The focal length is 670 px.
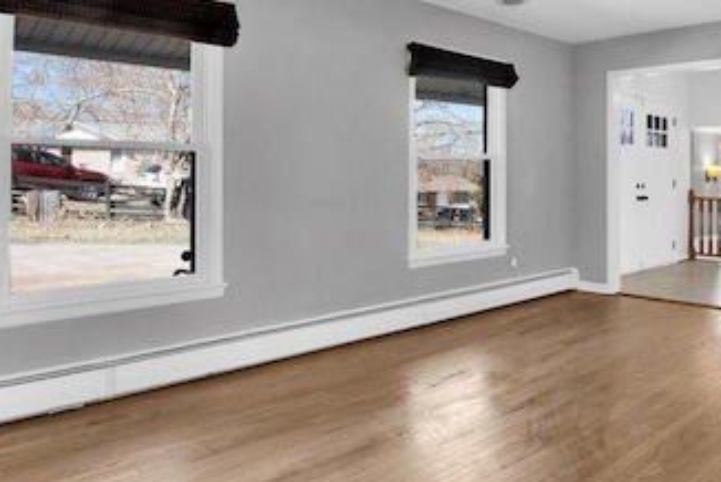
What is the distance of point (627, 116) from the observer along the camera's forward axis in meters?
7.55

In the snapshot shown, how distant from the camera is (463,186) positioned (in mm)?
5917

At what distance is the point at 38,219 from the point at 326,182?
1.72 m

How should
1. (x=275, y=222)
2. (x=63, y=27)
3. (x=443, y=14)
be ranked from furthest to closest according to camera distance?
(x=443, y=14), (x=275, y=222), (x=63, y=27)

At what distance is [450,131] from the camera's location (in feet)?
18.9

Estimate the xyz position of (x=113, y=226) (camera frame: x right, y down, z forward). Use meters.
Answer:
(-1.35, -0.10, 4.12)

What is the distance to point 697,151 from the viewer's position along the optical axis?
9.33m

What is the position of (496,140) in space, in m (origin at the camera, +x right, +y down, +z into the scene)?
(1.28, -0.95, 6.05)

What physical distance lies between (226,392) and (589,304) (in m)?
3.58

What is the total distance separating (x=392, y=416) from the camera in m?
3.48

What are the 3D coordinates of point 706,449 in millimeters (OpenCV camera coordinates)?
(1531, 930, 2789)

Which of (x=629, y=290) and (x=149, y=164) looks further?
(x=629, y=290)

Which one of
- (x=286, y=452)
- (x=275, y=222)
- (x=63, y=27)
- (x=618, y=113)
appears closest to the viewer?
(x=286, y=452)

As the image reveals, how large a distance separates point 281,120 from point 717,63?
391cm

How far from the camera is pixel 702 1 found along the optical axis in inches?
189

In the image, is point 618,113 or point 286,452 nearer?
point 286,452

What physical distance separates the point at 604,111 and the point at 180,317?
14.9 feet

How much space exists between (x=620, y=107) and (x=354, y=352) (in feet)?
14.7

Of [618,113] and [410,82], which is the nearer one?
[410,82]

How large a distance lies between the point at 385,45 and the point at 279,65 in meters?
0.98

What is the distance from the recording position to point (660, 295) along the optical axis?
6.39 meters

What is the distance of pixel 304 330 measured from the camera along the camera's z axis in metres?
4.73

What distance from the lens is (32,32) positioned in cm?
373
